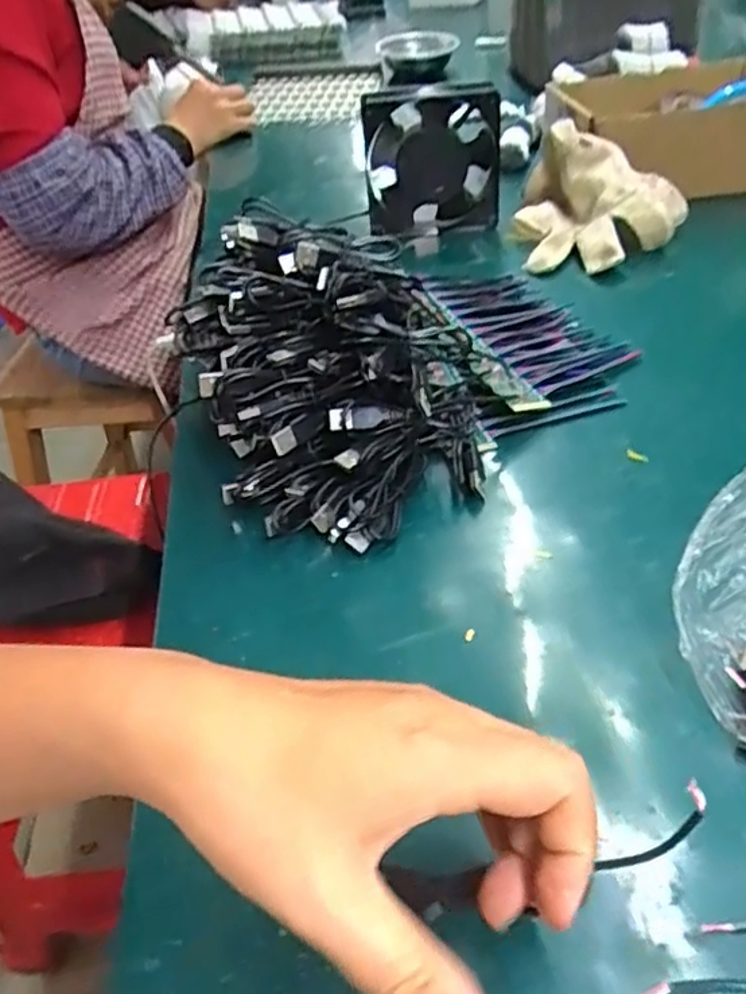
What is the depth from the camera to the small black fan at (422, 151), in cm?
69.4
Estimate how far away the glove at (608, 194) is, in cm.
68.4
